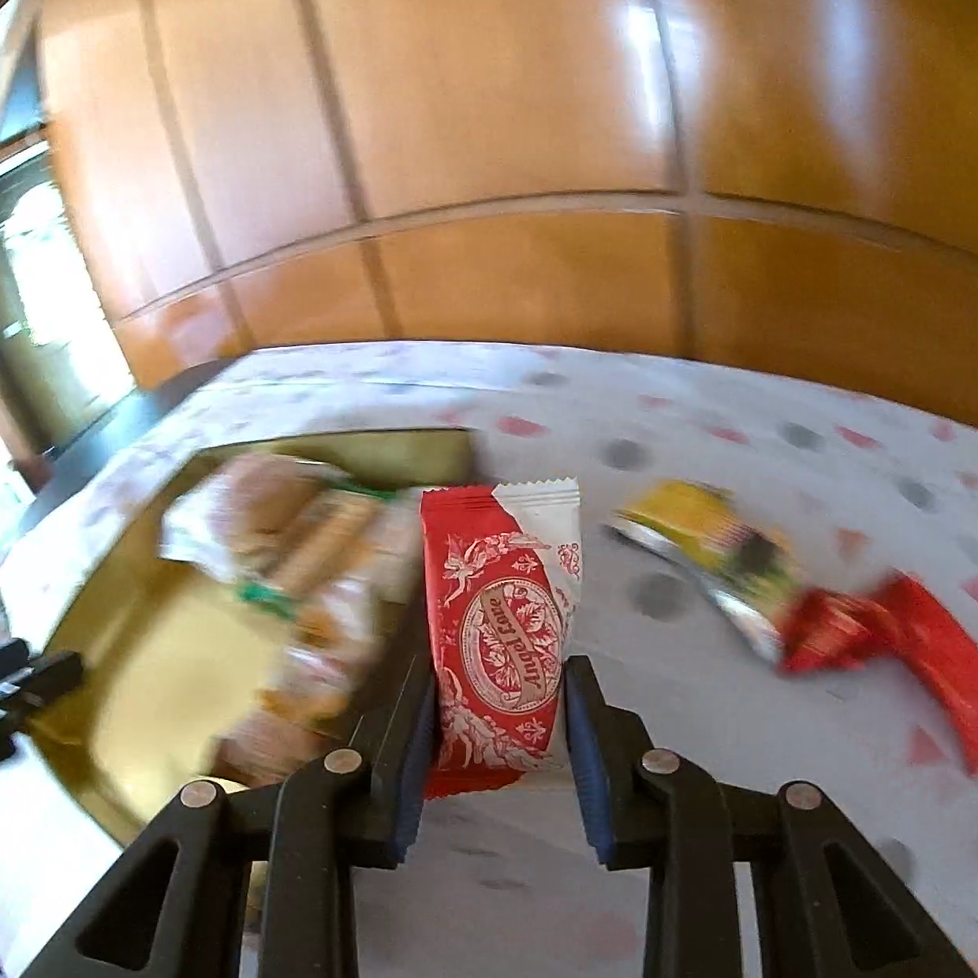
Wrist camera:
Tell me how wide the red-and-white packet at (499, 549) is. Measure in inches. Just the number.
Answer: 1.3
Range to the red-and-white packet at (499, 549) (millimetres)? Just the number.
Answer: 128
